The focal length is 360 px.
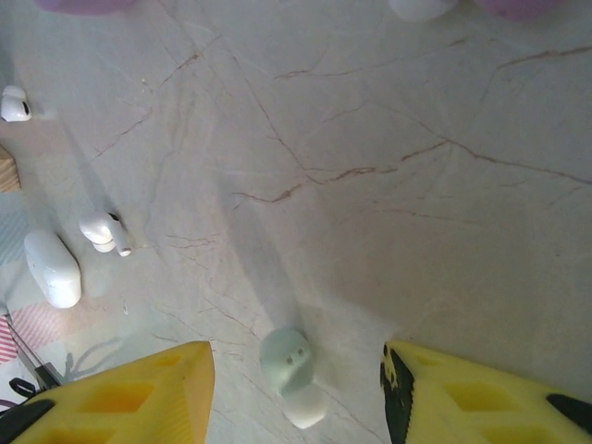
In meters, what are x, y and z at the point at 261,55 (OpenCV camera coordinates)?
(-0.008, -0.044, 0.096)

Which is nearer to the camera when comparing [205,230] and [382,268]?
[382,268]

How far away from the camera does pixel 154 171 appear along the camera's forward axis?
5.87 inches

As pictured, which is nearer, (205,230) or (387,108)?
(387,108)

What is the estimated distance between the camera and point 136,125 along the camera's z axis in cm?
15.0

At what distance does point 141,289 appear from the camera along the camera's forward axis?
19.0 centimetres

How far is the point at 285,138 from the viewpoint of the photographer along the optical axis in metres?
0.10

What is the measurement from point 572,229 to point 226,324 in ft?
0.38

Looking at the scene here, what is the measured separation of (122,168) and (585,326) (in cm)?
17.4

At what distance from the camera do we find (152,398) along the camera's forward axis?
6.5 cm

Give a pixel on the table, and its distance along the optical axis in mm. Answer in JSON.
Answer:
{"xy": [389, 184], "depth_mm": 80}

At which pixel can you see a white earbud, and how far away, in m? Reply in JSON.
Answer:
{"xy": [104, 230], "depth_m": 0.184}

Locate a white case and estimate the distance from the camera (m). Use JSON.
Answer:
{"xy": [52, 268], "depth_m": 0.243}

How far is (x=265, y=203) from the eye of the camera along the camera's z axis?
109mm

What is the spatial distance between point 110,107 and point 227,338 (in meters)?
0.11

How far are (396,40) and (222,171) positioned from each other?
6.7 centimetres

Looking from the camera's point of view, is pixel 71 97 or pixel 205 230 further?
pixel 71 97

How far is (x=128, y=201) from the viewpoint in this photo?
173mm

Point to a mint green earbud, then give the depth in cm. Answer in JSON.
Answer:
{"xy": [291, 363], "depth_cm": 10.9}

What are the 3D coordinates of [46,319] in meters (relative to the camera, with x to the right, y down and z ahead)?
(-0.265, 0.104, 0.390)

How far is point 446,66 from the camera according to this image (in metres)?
0.07
